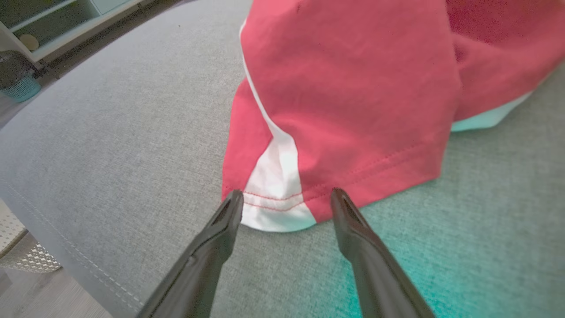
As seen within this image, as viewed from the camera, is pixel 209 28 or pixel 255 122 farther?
pixel 209 28

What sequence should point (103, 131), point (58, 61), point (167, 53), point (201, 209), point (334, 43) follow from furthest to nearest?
point (58, 61) > point (167, 53) > point (103, 131) > point (201, 209) > point (334, 43)

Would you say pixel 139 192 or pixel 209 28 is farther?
pixel 209 28

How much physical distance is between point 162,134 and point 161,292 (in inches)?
5.45

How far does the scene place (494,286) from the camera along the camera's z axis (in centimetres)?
7.9

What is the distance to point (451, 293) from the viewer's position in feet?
0.265

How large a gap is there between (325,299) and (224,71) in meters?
0.188

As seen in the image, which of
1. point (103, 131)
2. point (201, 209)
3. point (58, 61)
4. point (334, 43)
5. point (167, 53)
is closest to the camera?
point (334, 43)

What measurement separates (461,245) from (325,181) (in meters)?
0.061

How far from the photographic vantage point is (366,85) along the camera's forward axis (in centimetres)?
9.7

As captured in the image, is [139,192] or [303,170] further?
[139,192]

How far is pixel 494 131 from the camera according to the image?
10.9cm

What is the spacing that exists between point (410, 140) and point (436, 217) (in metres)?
0.036

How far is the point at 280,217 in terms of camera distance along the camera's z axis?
0.107 meters

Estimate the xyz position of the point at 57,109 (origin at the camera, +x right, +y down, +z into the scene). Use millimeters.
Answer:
(-267, -58, 248)

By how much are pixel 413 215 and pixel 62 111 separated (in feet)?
1.147

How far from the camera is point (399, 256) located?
0.091m

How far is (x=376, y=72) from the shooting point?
0.312 ft

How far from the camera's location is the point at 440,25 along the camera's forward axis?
0.280 feet

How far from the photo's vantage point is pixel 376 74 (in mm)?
95

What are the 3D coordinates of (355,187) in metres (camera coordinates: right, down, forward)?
(0.034, 0.014, 0.102)

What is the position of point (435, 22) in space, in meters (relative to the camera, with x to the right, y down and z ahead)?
(0.062, -0.055, 0.085)

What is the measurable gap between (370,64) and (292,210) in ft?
0.245
